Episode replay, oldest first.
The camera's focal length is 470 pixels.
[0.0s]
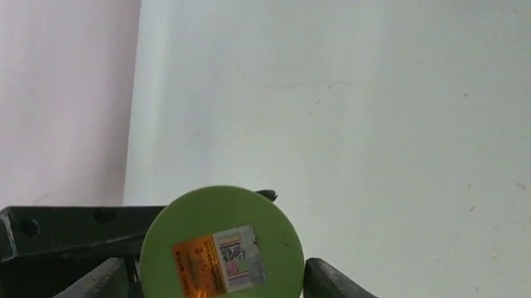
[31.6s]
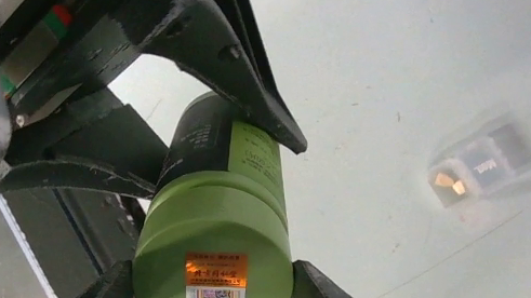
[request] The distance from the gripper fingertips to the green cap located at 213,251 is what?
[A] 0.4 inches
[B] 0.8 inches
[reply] B
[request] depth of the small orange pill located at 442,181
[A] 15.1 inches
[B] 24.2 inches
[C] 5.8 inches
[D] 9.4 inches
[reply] A
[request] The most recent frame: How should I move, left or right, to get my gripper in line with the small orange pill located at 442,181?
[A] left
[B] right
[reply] B
